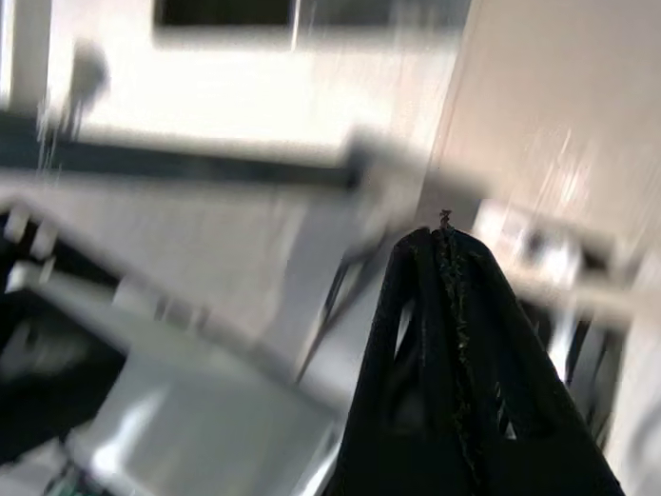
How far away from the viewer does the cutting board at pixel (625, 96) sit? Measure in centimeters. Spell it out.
Forty-one centimetres.
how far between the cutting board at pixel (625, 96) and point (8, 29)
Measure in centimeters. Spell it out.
Sixty-five centimetres.
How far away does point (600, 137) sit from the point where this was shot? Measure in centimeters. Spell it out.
Forty-two centimetres.
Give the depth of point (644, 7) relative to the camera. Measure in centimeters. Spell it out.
Forty centimetres.
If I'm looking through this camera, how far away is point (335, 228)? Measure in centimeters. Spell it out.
Sixty-one centimetres.
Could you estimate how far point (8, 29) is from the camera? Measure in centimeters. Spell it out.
Seventy centimetres.
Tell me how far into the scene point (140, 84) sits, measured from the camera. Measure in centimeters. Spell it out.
Sixty-seven centimetres.
